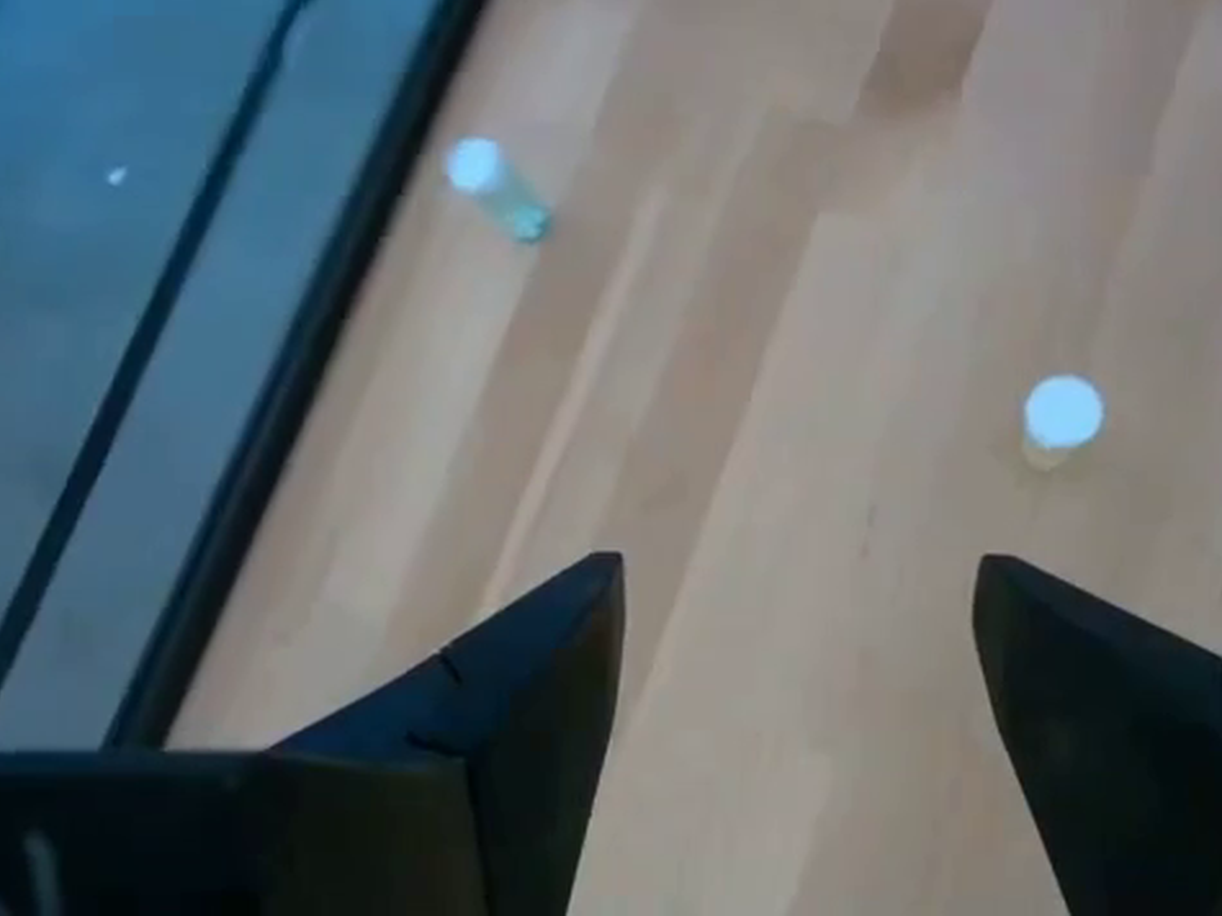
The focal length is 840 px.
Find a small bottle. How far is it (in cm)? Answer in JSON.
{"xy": [484, 178], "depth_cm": 39.4}
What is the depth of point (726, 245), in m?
0.42
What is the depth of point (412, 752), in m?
0.06
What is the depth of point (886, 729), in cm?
35.2
